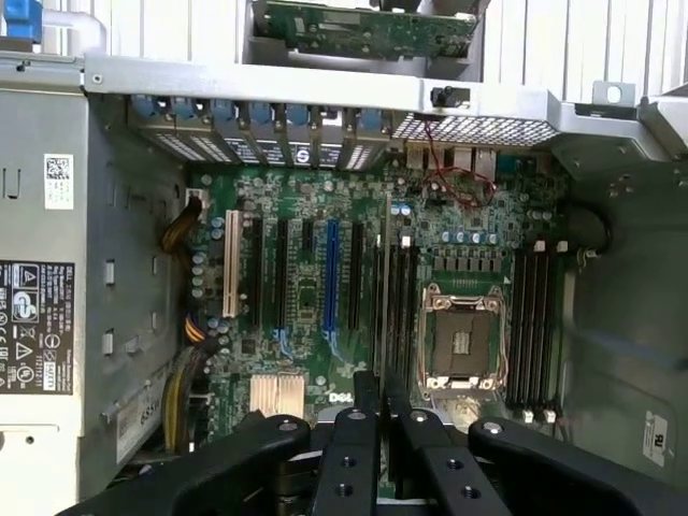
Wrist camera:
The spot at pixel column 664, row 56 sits 401 mm from the camera.
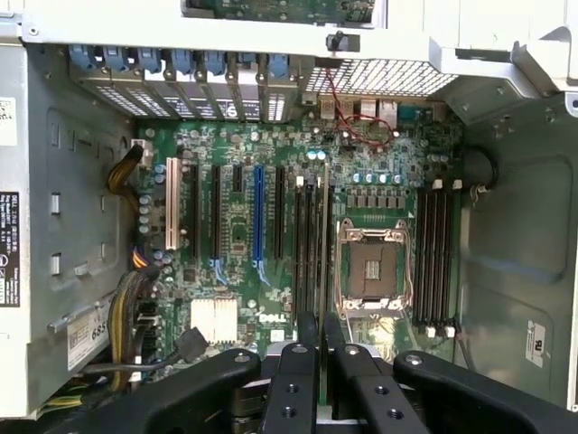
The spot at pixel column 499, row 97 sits 251 mm from the camera.
